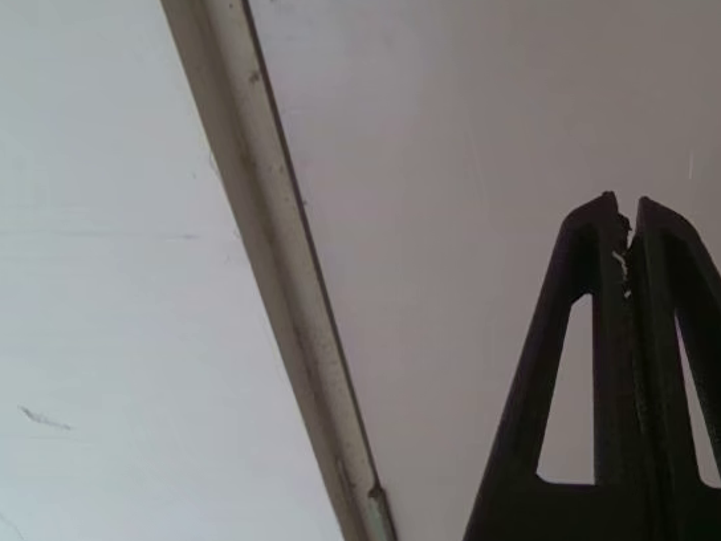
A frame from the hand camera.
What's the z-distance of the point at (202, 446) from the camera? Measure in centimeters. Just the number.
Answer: 74.4
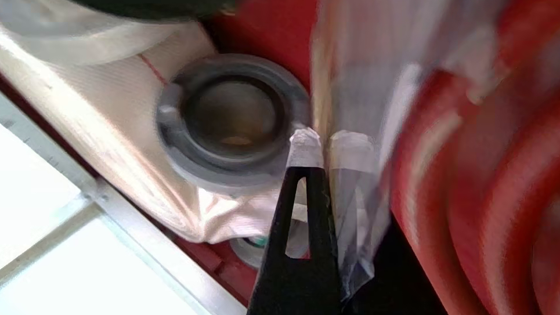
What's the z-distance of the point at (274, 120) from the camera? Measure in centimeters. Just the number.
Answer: 26.2
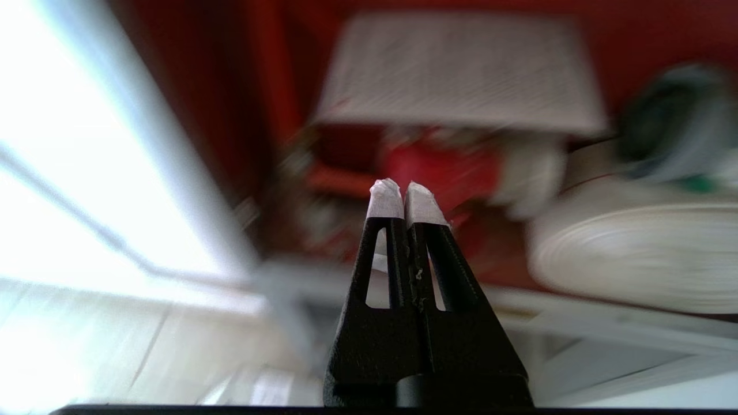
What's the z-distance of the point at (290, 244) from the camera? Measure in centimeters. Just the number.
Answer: 53.9
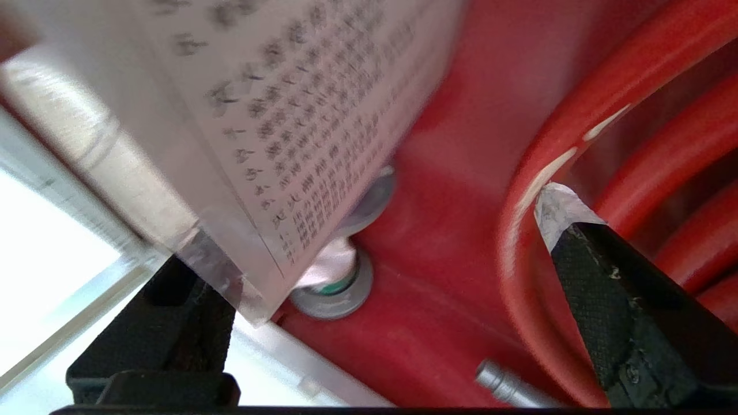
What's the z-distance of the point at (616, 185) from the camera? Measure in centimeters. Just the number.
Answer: 14.6
